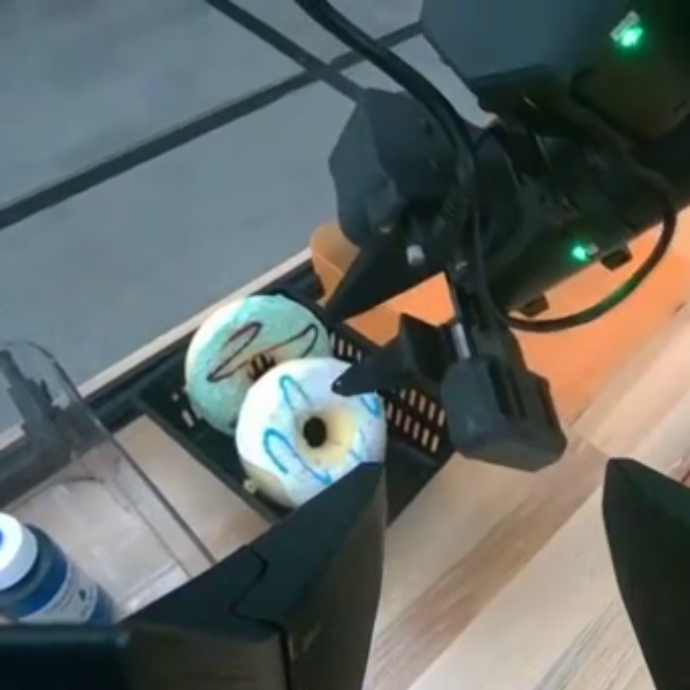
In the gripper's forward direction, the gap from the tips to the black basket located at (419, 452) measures 25.8 centimetres.
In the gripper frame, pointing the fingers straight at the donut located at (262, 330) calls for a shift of 11.0 centimetres left and 4.6 centimetres down.
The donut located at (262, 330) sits 35.7 centimetres from the camera.
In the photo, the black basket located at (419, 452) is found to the left of the gripper.
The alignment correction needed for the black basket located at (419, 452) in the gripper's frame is 2.5 centimetres left and 12.6 centimetres down.
